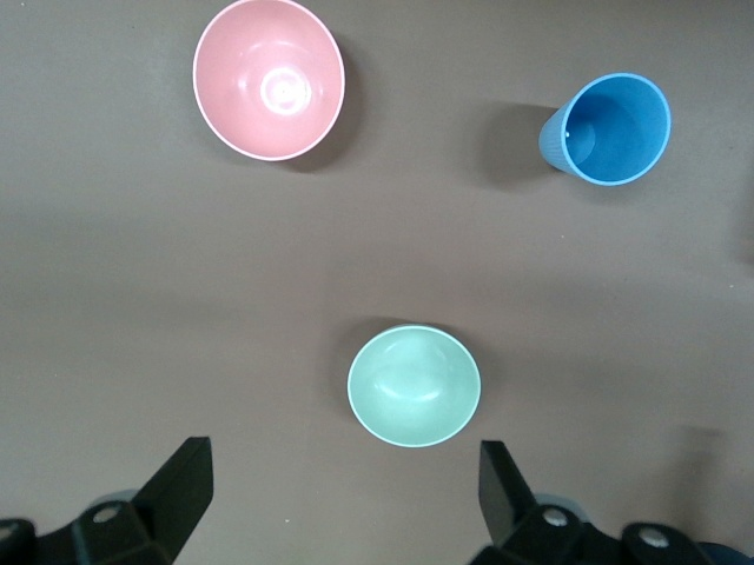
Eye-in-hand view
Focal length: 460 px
Query: If the blue cup gets towed away from the middle of the image, which side goes last, right or left?
Result: left
Query: Would lifting the blue cup straight up in the picture leave it on the left side of the image?
Result: no
